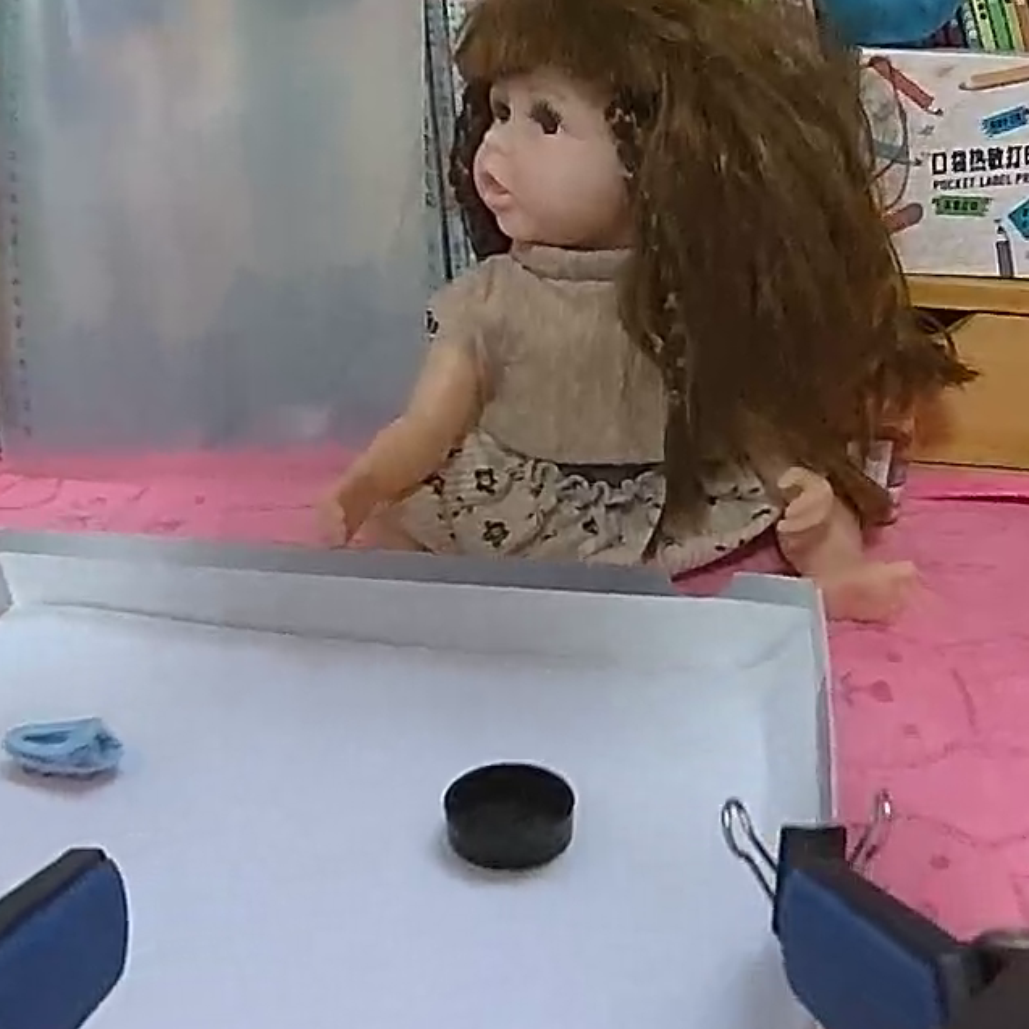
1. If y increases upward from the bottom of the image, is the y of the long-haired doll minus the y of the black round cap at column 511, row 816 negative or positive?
Positive.
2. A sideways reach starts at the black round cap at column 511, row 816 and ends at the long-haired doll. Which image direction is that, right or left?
Right.
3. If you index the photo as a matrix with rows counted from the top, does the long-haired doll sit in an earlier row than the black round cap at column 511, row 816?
Yes.
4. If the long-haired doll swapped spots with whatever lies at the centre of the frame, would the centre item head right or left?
Right.
